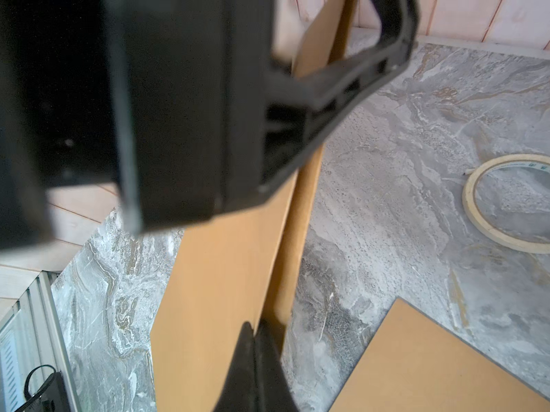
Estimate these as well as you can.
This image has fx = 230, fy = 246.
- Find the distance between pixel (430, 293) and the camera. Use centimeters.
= 24.2
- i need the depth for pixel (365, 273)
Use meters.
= 0.266
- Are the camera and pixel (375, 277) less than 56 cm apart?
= yes
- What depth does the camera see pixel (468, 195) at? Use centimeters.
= 25.5
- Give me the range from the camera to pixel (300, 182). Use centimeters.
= 8.1
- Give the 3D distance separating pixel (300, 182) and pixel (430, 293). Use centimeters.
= 23.3
